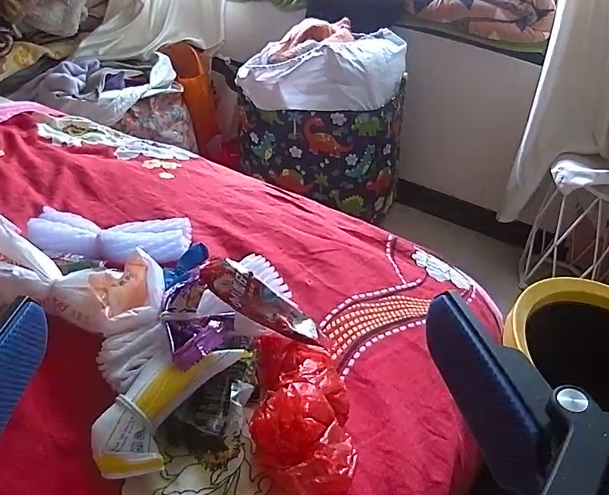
If I'm looking through this camera, how far away is the dinosaur-print laundry basket seen at x=322, y=149?
(1) 129 cm (2) 90 cm
Answer:
1
For this image, determine the depth of the crumpled red bag seen at x=303, y=421.
(1) 16 cm (2) 24 cm
Answer:
2
Length of the straight line joining the spot at x=6, y=193 and the crumpled red bag seen at x=303, y=421?
(1) 26 cm (2) 44 cm
Answer:
2
I'd like to know which is nearer the camera: the spot at x=582, y=29 or the spot at x=512, y=364.
(1) the spot at x=512, y=364 (2) the spot at x=582, y=29
Answer:
1
Next, the distance between the dinosaur-print laundry basket seen at x=322, y=149 and the spot at x=409, y=428.
(1) 107 cm (2) 49 cm
Answer:
1
Kindly provide the distance between the spot at x=512, y=364 and the spot at x=250, y=407.
(1) 13 cm (2) 20 cm
Answer:
2
am i right that the spot at x=409, y=428 is further from camera than the spot at x=212, y=62
(1) Yes (2) No
Answer:
2
